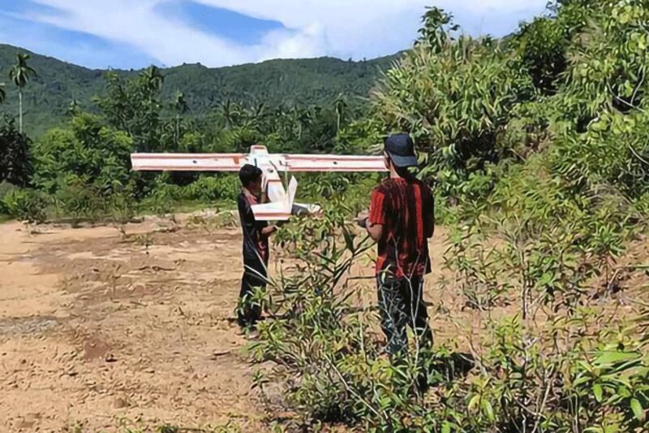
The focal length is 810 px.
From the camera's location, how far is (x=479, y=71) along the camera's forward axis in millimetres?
12156

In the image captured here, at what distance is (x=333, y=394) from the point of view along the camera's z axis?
3.98m

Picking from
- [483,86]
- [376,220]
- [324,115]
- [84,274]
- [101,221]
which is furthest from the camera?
[324,115]

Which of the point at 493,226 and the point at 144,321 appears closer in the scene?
the point at 493,226

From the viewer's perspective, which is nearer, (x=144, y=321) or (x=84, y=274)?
(x=144, y=321)

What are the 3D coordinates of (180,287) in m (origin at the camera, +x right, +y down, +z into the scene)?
(-1.49, 0.73, 8.39)

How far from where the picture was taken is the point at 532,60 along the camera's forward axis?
13750 mm

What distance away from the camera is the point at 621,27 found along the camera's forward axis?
20.7 ft

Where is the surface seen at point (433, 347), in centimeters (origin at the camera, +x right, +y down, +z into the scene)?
(54, 64, 400)

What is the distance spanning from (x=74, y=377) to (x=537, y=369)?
129 inches

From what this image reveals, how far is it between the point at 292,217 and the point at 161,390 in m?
1.37

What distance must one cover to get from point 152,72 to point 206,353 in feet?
147

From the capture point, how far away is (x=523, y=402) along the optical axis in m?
3.13

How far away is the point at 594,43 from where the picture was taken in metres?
8.25

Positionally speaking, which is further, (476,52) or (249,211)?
(476,52)

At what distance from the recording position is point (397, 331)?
13.0 feet

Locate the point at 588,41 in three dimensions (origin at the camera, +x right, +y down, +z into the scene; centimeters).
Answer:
(306, -203, 941)

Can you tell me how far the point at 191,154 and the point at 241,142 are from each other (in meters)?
33.6

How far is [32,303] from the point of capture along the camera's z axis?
25.3 feet

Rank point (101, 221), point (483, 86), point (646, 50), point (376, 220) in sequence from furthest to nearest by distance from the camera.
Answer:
1. point (101, 221)
2. point (483, 86)
3. point (646, 50)
4. point (376, 220)

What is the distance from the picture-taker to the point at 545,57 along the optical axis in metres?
13.6

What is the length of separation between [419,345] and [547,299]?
2.01ft

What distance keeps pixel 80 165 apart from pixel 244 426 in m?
26.3
